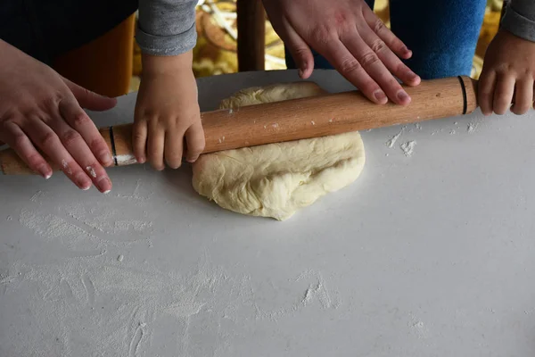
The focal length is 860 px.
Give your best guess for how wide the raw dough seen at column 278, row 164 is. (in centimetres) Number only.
21.1
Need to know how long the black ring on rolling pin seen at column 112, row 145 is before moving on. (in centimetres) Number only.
4.7
